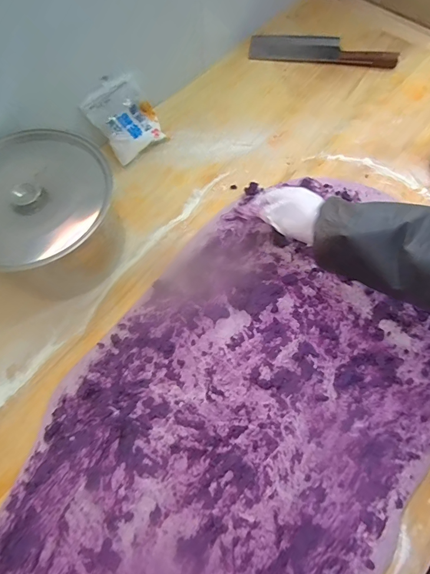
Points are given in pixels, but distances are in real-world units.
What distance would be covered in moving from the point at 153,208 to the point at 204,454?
40.7 centimetres

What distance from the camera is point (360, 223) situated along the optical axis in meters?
0.403

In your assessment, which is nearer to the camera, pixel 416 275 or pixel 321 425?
pixel 416 275

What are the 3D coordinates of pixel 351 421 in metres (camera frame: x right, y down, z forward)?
(0.181, 0.178, 0.468)

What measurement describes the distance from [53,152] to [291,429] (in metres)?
0.507

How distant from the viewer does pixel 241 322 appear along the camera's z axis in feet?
1.746

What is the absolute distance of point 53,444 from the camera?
464 millimetres

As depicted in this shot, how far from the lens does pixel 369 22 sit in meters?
0.877

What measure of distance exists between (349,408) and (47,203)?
50.1cm

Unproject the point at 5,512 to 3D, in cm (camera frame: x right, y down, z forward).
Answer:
(-25.5, 27.4, 42.9)

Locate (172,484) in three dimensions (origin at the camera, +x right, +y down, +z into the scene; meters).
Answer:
(-0.054, 0.249, 0.447)

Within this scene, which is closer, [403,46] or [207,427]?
[207,427]

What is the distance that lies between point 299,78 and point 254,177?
328 mm

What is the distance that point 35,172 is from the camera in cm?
49.7

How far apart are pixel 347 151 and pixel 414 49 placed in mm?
374

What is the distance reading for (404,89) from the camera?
2.453ft

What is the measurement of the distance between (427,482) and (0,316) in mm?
633

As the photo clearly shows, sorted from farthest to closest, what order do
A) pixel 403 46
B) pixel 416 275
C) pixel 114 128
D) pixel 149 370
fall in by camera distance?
pixel 403 46
pixel 114 128
pixel 149 370
pixel 416 275

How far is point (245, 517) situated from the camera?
433 millimetres

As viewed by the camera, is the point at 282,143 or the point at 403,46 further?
the point at 403,46

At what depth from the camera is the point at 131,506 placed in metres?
0.434

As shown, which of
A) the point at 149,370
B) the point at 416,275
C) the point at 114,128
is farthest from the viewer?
the point at 114,128

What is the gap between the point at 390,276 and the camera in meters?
0.390
